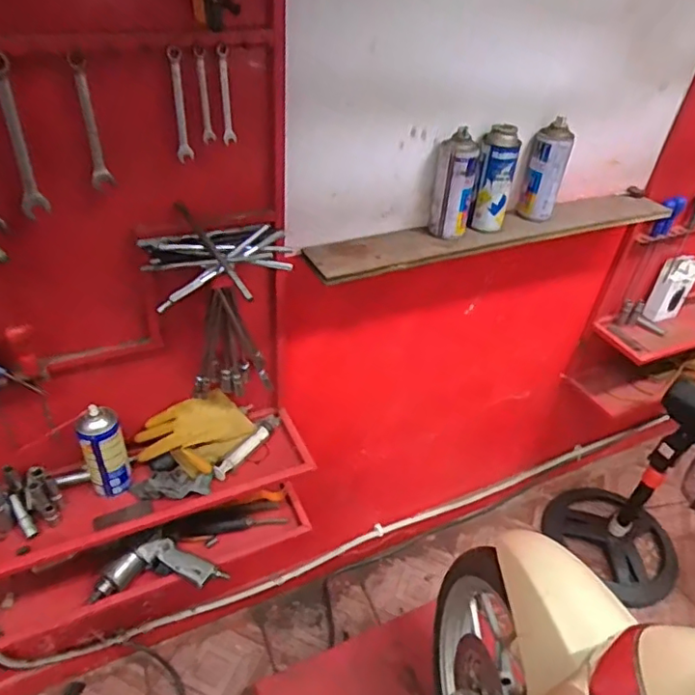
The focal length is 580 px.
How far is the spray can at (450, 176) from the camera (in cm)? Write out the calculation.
Edge pixels: (462, 126), (447, 239)
True size parallel to the image plane ≈ 19.2 cm
Size in pixels = √((462 - 447)² + (239 - 126)²) = 114 px
Distance = focal length × true size / size in pixels = 580 × 19.2 / 114 = 97.7 cm
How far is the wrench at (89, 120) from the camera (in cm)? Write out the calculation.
Edge pixels: (70, 54), (104, 186)
True size parallel to the image plane ≈ 16.5 cm
Size in pixels = √((104 - 70)² + (186 - 54)²) = 136 px
Distance = focal length × true size / size in pixels = 580 × 16.5 / 136 = 70.4 cm
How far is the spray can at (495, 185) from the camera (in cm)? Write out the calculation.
Edge pixels: (505, 123), (482, 232)
True size parallel to the image plane ≈ 19.3 cm
Size in pixels = √((505 - 482)² + (232 - 123)²) = 111 px
Distance = focal length × true size / size in pixels = 580 × 19.3 / 111 = 100.8 cm
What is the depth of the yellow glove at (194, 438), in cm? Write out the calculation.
Edge pixels: (144, 463), (221, 391)
True size parallel to the image plane ≈ 18.6 cm
Size in pixels = √((221 - 144)² + (463 - 391)²) = 105 px
Distance = focal length × true size / size in pixels = 580 × 18.6 / 105 = 102.7 cm
